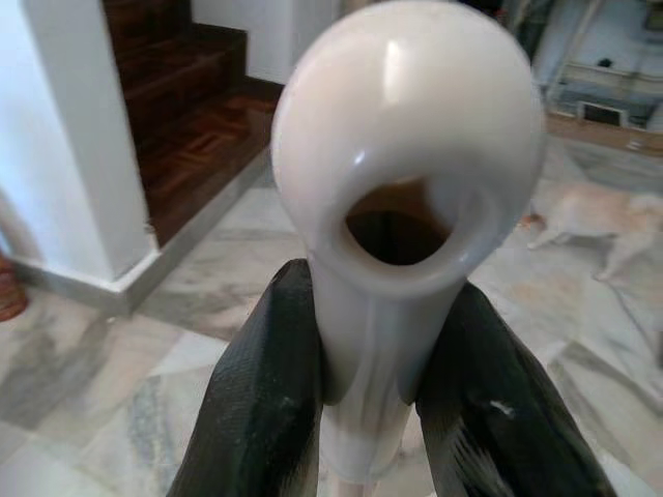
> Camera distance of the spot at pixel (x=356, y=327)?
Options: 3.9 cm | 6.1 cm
6.1 cm
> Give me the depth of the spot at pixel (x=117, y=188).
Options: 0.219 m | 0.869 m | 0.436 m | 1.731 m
0.869 m
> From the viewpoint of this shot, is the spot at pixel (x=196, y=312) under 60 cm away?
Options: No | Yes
No
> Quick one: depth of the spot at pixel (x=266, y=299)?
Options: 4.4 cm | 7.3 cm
7.3 cm
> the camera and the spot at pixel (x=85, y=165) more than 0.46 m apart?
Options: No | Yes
Yes
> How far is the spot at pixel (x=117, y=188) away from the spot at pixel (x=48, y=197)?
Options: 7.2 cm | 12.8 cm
12.8 cm
